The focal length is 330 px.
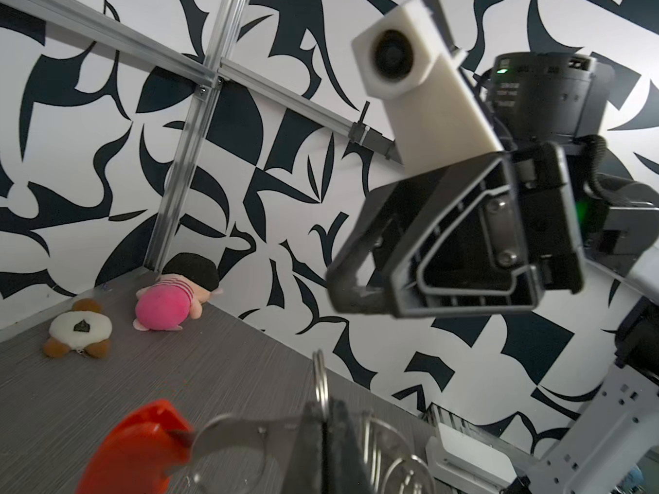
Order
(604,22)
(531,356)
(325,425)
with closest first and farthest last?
1. (325,425)
2. (604,22)
3. (531,356)

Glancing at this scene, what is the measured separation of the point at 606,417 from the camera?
0.39m

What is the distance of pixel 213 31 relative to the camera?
2.076 ft

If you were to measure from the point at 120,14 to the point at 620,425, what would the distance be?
2.611 feet

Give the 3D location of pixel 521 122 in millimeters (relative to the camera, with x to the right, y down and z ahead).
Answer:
(114, -70, 194)

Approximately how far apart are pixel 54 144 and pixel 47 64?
10.0 centimetres

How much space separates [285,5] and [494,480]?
0.91 m

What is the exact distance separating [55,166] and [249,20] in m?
0.44

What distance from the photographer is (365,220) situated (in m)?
0.15

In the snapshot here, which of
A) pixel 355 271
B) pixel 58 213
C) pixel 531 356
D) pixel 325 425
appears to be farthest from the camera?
pixel 531 356

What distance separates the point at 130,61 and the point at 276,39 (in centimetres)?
28.7

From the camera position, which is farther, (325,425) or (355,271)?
(355,271)

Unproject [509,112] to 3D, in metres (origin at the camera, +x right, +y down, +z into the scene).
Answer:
(0.109, -0.076, 0.196)

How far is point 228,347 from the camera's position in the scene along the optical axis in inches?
25.04

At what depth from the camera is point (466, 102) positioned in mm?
148

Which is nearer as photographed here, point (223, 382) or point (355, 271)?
point (355, 271)

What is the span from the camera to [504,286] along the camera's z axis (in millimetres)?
141

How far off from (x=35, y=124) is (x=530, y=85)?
539mm

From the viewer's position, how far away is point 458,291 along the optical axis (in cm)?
12.8

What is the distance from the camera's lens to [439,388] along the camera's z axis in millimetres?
771

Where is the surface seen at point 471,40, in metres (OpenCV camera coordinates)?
(0.264, -0.363, 0.603)

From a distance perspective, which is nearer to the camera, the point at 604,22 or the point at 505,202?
the point at 505,202

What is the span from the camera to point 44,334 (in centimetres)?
48.2
